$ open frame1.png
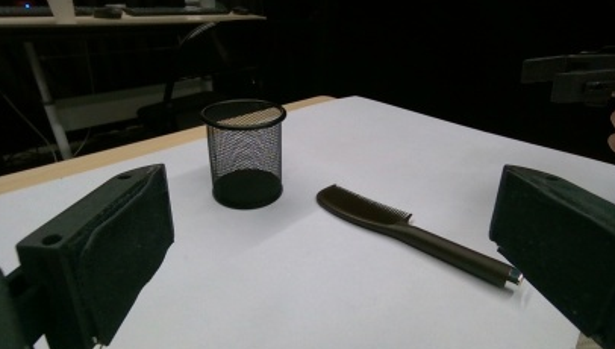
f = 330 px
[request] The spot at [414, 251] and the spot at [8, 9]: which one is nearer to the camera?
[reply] spot at [414, 251]
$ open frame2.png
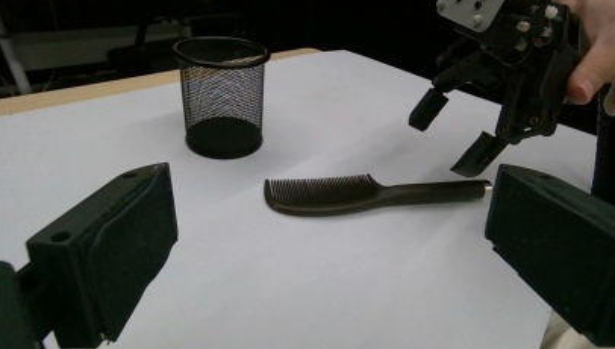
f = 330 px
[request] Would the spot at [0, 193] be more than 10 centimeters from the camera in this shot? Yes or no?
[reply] Yes
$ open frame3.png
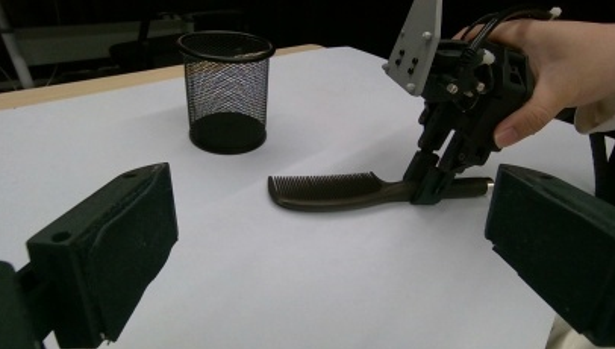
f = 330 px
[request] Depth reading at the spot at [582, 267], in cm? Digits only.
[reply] 6.7
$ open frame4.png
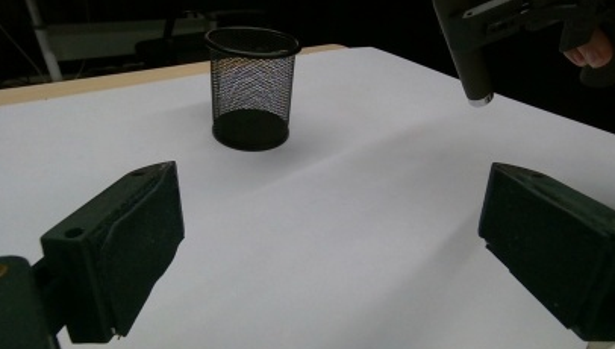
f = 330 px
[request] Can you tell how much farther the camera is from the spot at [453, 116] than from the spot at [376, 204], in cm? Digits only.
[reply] 17.9
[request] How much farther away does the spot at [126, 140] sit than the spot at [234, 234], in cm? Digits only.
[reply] 8.0
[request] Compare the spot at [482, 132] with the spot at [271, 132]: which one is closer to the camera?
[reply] spot at [271, 132]
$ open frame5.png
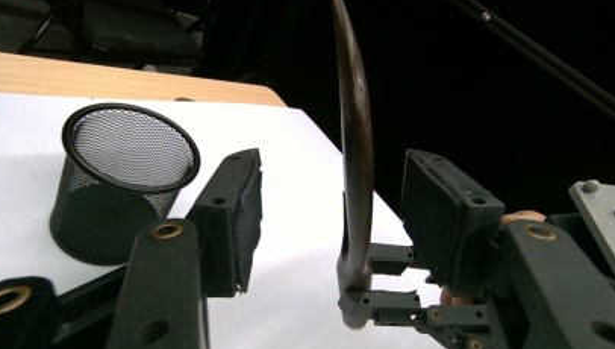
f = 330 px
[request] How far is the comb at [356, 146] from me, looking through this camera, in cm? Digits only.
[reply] 8.8
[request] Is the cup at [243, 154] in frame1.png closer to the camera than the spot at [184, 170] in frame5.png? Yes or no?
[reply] No
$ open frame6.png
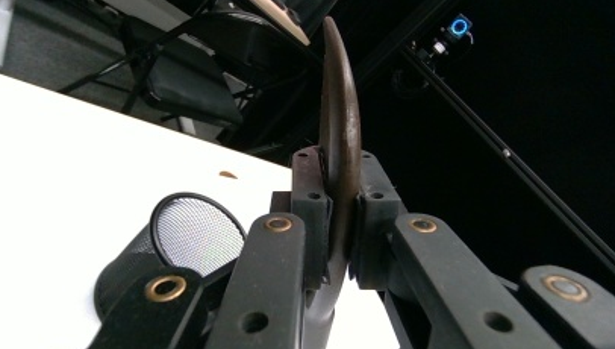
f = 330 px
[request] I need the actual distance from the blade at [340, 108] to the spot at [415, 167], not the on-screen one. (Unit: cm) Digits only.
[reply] 127.7
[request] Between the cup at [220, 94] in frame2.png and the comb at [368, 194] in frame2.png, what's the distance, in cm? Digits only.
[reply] 16.3
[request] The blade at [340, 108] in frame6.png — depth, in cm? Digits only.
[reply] 8.6
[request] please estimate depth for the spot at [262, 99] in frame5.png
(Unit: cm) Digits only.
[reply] 66.7
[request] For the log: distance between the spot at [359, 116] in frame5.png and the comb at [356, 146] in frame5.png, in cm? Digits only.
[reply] 0.9
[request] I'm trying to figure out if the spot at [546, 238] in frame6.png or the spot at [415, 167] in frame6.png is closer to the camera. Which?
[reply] spot at [546, 238] in frame6.png
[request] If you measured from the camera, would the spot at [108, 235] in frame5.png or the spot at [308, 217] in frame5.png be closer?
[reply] spot at [108, 235] in frame5.png
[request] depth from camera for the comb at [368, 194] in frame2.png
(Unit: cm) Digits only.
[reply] 30.3
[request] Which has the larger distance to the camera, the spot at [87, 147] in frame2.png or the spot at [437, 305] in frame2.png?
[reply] spot at [87, 147] in frame2.png
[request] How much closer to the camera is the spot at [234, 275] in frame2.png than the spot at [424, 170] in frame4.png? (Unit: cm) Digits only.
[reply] 11.8
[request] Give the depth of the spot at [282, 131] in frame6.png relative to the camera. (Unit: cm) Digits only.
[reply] 164.6
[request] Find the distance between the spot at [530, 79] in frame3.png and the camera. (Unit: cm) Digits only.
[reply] 22.9
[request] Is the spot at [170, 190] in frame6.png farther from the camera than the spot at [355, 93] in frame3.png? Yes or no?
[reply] No
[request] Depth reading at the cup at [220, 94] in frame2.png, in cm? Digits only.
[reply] 29.7
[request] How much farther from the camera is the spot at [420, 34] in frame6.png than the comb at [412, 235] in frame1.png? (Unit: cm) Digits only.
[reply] 99.6
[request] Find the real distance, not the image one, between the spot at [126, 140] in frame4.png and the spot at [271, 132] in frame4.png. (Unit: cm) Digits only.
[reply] 14.3
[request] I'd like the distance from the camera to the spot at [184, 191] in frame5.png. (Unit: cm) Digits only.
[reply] 36.1
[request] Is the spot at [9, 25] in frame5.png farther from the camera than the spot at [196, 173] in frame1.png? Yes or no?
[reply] Yes
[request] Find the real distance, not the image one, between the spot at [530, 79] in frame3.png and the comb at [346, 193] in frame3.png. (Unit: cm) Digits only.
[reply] 16.3
